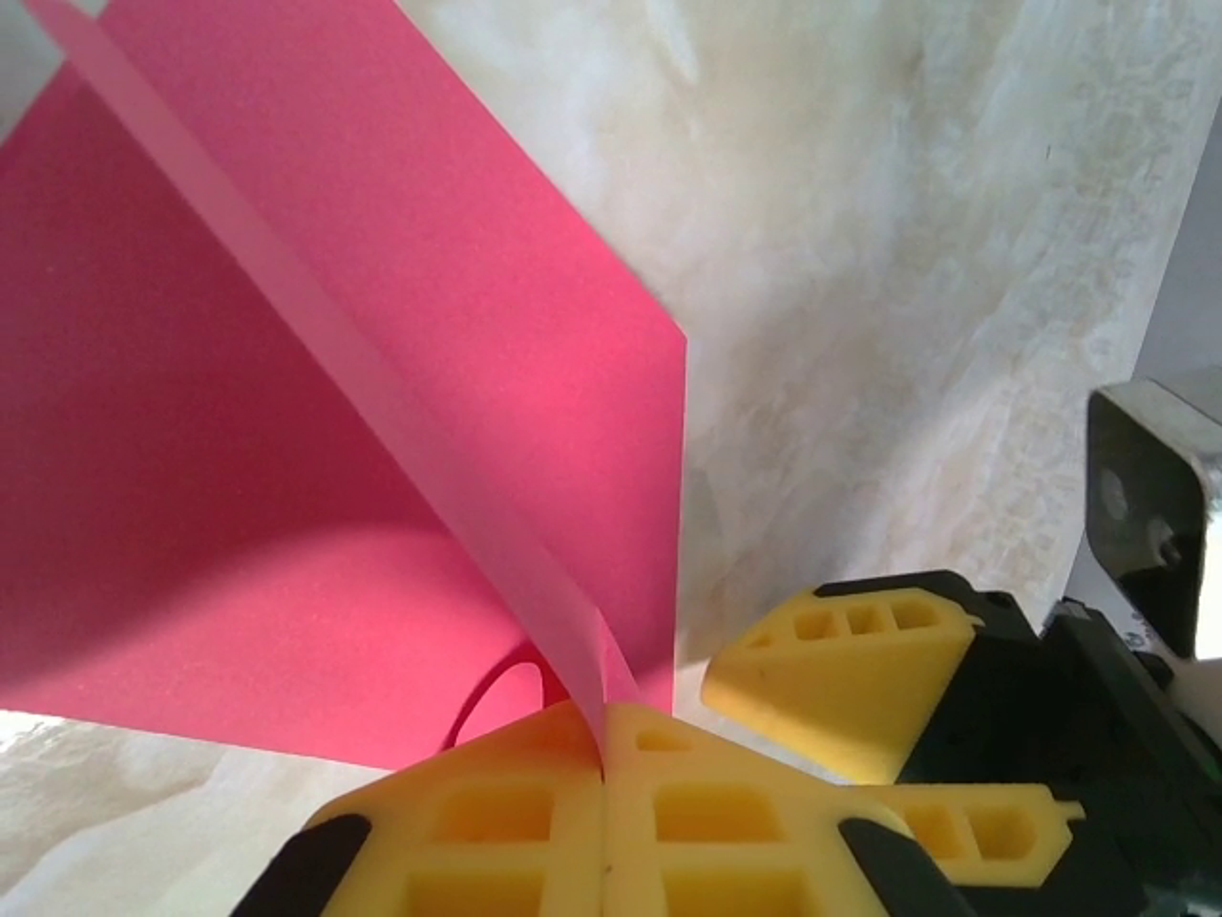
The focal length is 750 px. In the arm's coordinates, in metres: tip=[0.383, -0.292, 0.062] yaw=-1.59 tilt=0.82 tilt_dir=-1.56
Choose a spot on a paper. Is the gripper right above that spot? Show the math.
Paper: pixel (252, 583)
Going straight down, the gripper lands at: (420, 607)
Error right in the picture ≈ -0.023 m
Error up in the picture ≈ 0.015 m
Picture right, in the arm's axes = (cos(yaw), sin(yaw)) = (cos(-1.59), sin(-1.59)) = (-0.019, -1.000)
Picture up, in the arm's axes = (-sin(yaw), cos(yaw)) = (1.000, -0.019)
Move = error right × picture right + error up × picture up = -0.023 × (-0.019, -1.000) + 0.015 × (1.000, -0.019) = (0.015, 0.023) m
New position = tip + move = (0.383, -0.292) + (0.015, 0.023) = (0.398, -0.269) m
Length of the move = √(0.015² + 0.023²) = 0.027 m
Lined up (within 0.02 m)? 0.027 ≥ 0.02, so no
